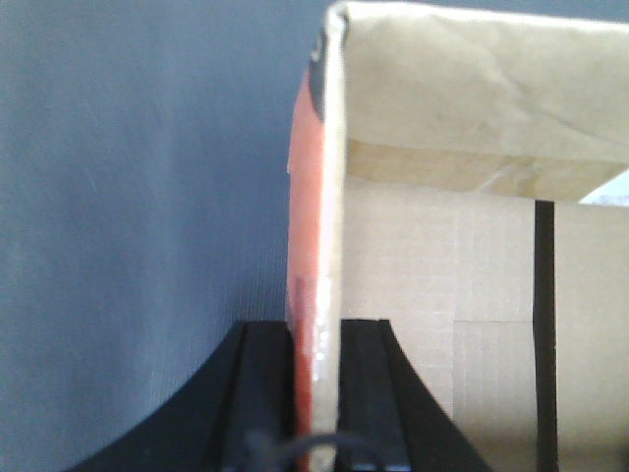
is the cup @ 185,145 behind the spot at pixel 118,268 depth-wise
The camera can't see the cup from here.

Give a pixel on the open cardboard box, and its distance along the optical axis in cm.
334,147, 9cm

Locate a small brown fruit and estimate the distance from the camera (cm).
No small brown fruit in view, so I can't say.

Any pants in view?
No.

